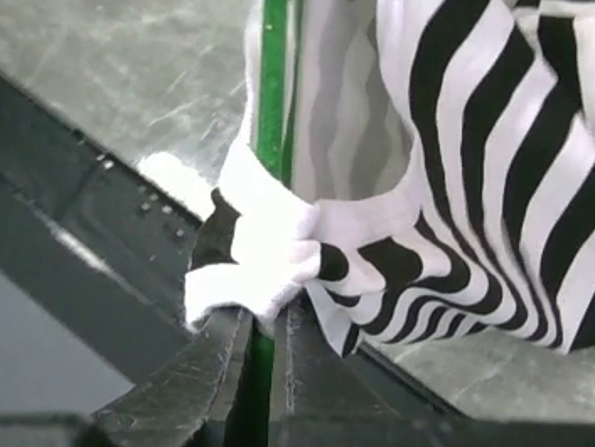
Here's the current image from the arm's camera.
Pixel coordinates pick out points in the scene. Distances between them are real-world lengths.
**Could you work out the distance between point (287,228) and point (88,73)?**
Approximately 15.9 inches

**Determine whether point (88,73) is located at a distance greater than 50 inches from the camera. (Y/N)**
N

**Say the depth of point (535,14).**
Approximately 15.6 inches

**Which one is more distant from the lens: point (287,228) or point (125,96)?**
Point (125,96)

